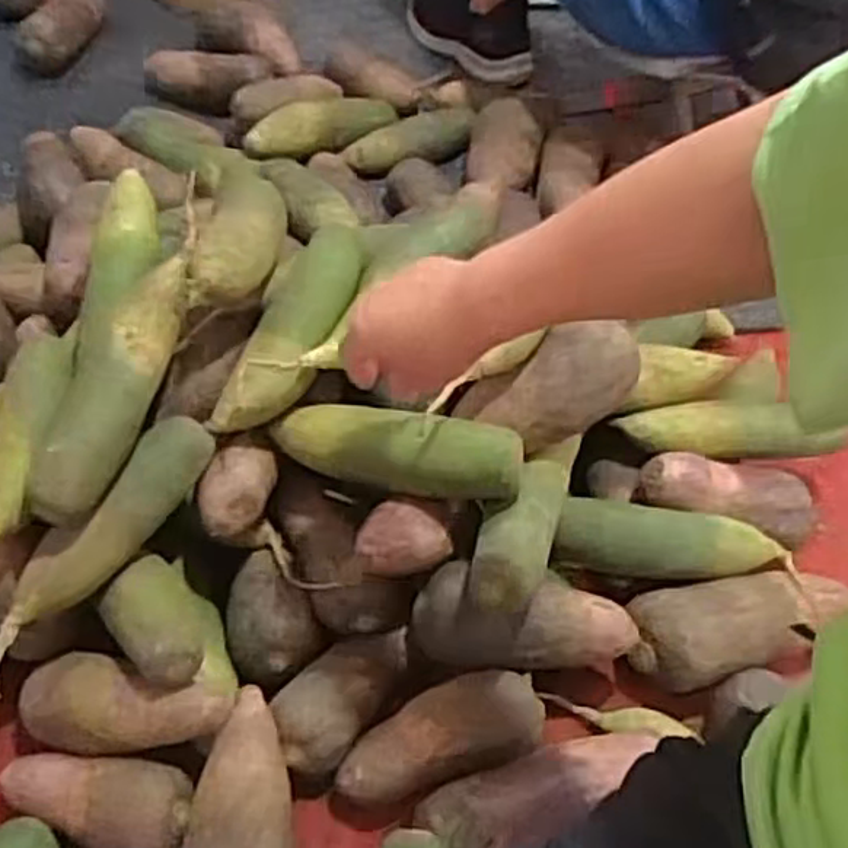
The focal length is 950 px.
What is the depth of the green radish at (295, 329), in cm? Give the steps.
Endpoints: (346, 226), (240, 432)
True size ≈ 17.8 cm
Size in pixels = √((346 − 240)² + (432 − 226)²) = 232 px
Depth = focal length × true size ÷ size in pixels = 950 × 17.8 ÷ 232 = 72.9 cm
